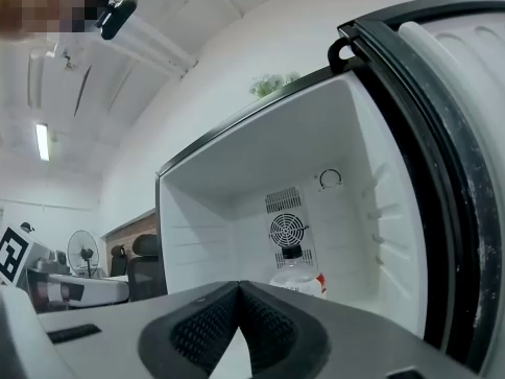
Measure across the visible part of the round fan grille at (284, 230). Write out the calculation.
Physical size ~ 8.1 cm
Endpoints: (270, 230), (304, 230)
Apparent size = 304 - 270 = 34 px
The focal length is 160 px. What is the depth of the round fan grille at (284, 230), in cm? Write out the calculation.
Distance = focal length * physical size / apparent size = 160 * 8.1 / 34 = 38.1 cm
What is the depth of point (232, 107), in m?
0.926
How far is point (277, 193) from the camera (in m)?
0.398
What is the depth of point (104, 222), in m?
2.877
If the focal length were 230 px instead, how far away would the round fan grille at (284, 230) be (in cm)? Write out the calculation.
Distance = focal length * physical size / apparent size = 230 * 8.1 / 34 = 54.8 cm
